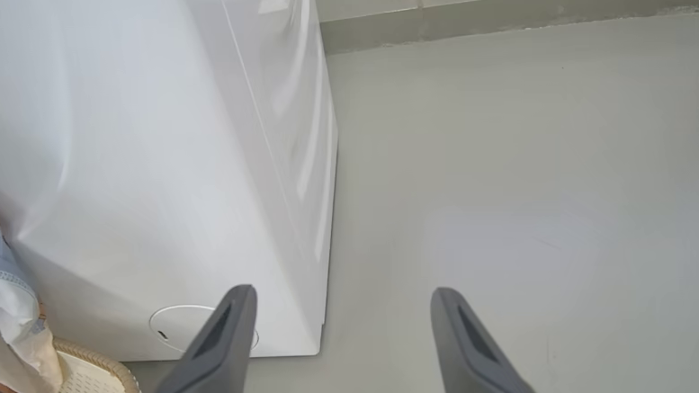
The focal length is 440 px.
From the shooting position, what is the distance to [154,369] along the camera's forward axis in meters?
0.48

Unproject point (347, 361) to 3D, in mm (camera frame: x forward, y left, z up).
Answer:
(453, 2, -171)

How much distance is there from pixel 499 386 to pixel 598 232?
1.753 ft

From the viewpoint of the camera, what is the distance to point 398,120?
763 mm

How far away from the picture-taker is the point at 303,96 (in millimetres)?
448

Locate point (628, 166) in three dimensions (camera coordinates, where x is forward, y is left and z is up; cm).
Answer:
(60.8, -37.0, 3.9)

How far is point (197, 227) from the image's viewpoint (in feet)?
0.97

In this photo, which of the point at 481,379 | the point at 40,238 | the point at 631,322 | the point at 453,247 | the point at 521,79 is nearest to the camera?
the point at 481,379

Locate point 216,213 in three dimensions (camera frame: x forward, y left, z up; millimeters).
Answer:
(286, 86, -11)

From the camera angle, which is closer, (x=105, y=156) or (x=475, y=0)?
(x=105, y=156)

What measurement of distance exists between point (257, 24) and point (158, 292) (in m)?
0.22

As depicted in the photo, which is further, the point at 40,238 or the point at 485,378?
the point at 40,238

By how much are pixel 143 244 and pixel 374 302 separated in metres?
0.27

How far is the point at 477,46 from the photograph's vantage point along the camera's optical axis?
35.81 inches

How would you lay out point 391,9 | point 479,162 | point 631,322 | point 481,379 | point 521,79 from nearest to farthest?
point 481,379 → point 631,322 → point 479,162 → point 521,79 → point 391,9

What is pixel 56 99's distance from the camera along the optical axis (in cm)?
23.6

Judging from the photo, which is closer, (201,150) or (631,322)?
(201,150)

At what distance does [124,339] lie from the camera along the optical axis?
0.43 meters

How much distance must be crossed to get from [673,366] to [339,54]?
31.57 inches

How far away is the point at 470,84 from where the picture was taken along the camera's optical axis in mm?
813

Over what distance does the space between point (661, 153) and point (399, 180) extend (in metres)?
0.35

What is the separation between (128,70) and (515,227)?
1.554 feet

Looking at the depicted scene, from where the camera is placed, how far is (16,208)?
12.03 inches
